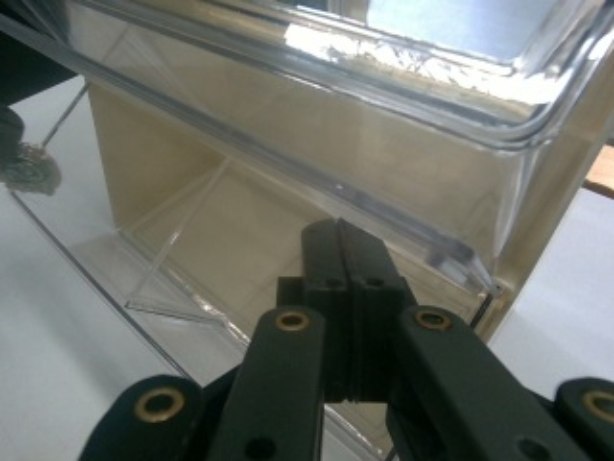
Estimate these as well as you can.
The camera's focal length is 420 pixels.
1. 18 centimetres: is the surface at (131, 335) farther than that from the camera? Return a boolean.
True
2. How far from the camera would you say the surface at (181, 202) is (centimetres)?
About 34.2 centimetres.
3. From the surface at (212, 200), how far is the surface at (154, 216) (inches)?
About 1.9 inches.
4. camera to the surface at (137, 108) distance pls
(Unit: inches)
About 11.3 inches.
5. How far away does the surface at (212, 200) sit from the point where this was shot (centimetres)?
About 34.1 centimetres.
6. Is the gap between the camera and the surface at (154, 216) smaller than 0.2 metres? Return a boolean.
False
